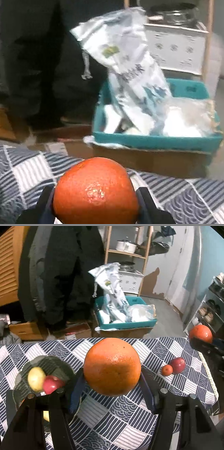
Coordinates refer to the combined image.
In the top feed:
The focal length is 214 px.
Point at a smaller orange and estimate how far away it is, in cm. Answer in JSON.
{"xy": [96, 198], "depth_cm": 9.5}
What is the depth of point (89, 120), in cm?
90.0
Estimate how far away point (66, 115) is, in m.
0.944
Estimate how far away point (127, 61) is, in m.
0.563
